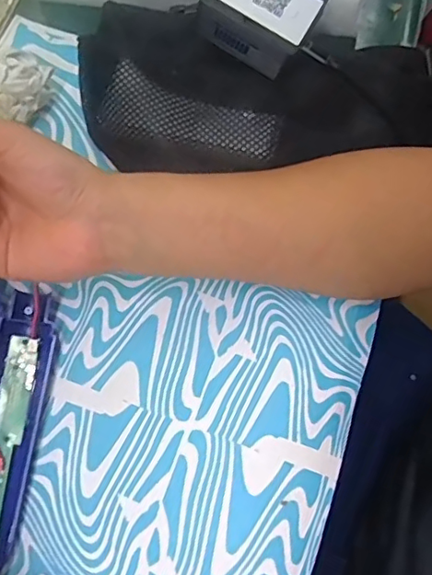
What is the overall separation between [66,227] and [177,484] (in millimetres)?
178

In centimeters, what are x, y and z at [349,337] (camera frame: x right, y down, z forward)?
(9.4, 3.4, 39.4)

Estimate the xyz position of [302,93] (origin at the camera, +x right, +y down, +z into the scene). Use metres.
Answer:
(0.064, -0.143, 0.402)

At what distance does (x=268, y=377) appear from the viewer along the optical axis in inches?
15.39

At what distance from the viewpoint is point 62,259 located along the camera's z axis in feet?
1.152

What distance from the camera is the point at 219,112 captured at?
1.360 feet

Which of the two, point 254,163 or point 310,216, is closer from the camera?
point 310,216

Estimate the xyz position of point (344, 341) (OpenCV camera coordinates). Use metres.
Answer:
(0.090, 0.037, 0.394)

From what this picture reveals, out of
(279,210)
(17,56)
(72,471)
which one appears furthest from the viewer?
(17,56)

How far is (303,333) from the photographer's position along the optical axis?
39.7 cm

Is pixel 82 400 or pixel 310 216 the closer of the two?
pixel 310 216

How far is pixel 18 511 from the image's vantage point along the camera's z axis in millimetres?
374

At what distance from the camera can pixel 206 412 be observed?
0.387 m

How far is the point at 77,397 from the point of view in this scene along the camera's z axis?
39.4 centimetres

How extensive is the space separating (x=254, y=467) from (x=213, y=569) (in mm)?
64

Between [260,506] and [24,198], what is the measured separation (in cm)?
24.1

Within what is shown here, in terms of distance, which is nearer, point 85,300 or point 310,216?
point 310,216

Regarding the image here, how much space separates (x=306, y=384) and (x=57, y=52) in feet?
1.138

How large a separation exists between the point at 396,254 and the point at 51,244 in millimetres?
215

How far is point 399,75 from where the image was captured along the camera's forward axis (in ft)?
1.380

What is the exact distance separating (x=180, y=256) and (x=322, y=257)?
0.092 m

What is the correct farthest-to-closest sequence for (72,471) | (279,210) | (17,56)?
(17,56), (72,471), (279,210)

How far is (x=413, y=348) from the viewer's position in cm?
57.5
